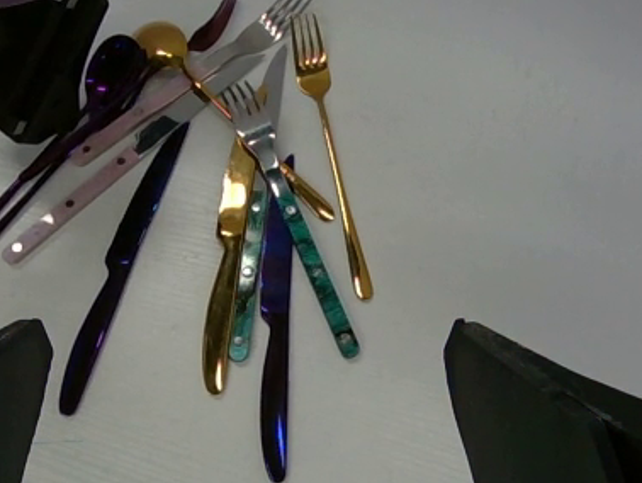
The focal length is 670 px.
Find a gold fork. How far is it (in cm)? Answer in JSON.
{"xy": [309, 53], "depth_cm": 48.8}
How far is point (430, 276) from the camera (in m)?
0.433
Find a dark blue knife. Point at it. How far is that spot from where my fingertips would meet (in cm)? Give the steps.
Where the fingertips would meet: at (242, 336), depth ≈ 14.9 cm
Dark blue knife: at (136, 220), depth ≈ 45.4 cm
Ahead = object depth − fingertip depth = 45.4 − 14.9 = 30.5 cm
Right of the fingertips ≈ -7.1 cm
Down from the fingertips ≈ -3.6 cm
Total distance = √(ahead² + right² + down²) = √(30.5² + (-7.1)² + (-3.6)²) = 31.5 cm
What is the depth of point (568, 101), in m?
0.468
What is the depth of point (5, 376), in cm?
12.5
